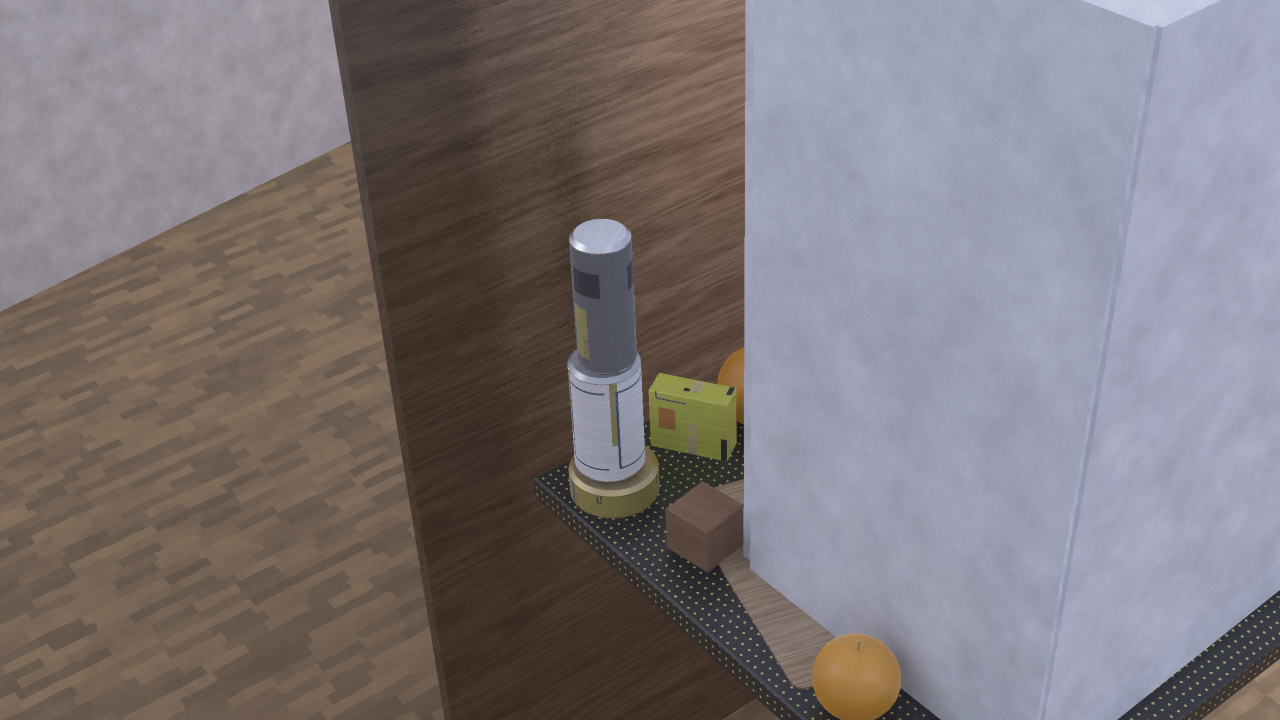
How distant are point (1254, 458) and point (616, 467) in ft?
1.81

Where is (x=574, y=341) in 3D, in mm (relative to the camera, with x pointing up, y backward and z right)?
(21, -1866, -76)

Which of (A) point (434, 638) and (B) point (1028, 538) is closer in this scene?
(B) point (1028, 538)

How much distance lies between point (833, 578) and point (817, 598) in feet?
0.13

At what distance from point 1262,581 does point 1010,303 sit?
48.7 centimetres

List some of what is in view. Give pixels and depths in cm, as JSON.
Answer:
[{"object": "box", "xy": [692, 416], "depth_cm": 154.5}]

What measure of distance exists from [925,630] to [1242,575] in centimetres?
28.0

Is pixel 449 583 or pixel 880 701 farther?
pixel 449 583

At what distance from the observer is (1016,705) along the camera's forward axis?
1.21 metres

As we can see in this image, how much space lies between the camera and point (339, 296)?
342.1 centimetres

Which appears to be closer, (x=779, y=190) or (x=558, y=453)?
(x=779, y=190)

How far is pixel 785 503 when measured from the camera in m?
1.35

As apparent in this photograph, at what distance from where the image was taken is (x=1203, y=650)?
1.34 m

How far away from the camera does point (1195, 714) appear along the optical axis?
1306 mm

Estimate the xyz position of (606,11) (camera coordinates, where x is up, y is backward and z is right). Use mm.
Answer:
(361, -1666, -35)

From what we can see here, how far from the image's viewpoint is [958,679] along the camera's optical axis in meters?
1.25

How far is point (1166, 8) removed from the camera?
880mm

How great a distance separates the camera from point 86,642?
2.63 meters
